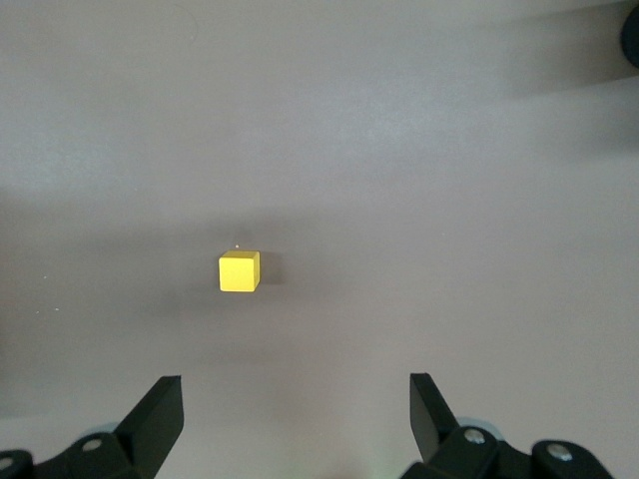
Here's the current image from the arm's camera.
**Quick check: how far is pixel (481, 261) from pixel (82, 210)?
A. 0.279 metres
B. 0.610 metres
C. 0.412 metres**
B. 0.610 metres

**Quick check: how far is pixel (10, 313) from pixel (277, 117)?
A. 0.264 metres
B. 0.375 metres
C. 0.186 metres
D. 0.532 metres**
D. 0.532 metres

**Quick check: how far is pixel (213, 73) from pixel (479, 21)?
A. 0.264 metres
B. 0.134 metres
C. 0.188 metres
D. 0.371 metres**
D. 0.371 metres

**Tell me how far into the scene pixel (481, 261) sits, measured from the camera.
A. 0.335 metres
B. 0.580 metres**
B. 0.580 metres

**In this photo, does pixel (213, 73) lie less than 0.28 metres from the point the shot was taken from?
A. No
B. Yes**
A. No

